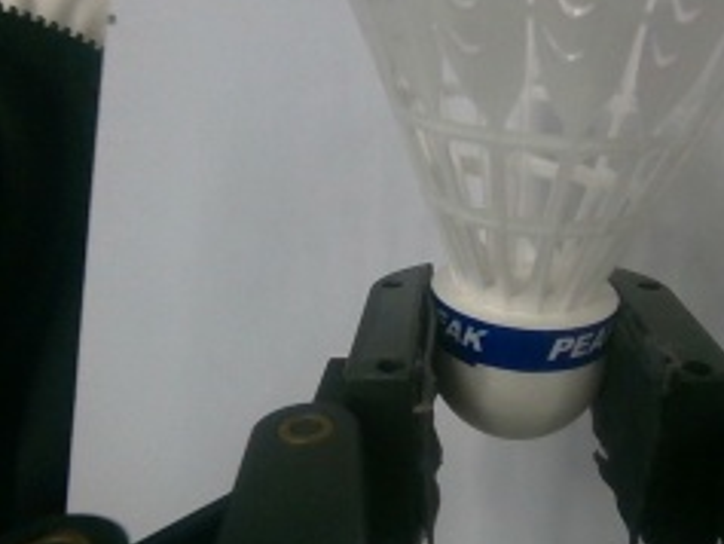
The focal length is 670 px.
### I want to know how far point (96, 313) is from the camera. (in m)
0.173 metres

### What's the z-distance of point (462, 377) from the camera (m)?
0.081 metres

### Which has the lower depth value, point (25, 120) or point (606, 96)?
Point (606, 96)

